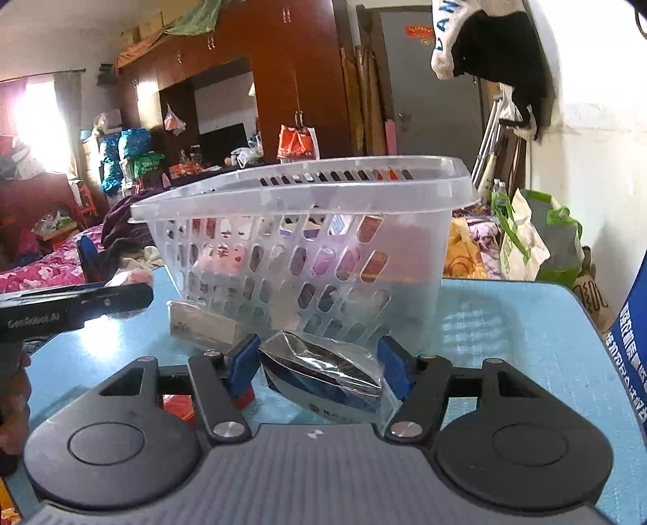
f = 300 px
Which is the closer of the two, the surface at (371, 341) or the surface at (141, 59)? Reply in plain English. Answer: Pretty sure it's the surface at (371, 341).
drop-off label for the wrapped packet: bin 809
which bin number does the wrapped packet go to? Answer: bin 809
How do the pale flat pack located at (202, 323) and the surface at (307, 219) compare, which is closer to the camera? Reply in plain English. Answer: Pretty sure it's the surface at (307, 219).
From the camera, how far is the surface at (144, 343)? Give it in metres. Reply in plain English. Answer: It's roughly 0.261m from the lens.
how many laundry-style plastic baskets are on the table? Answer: just one
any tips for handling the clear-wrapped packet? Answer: Grip it gently so the thin plastic wrap doesn't tear or slip.
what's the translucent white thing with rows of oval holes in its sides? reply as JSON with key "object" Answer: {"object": "plastic basket"}
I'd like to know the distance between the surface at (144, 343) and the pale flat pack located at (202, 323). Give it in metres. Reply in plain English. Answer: Around 0.085m.
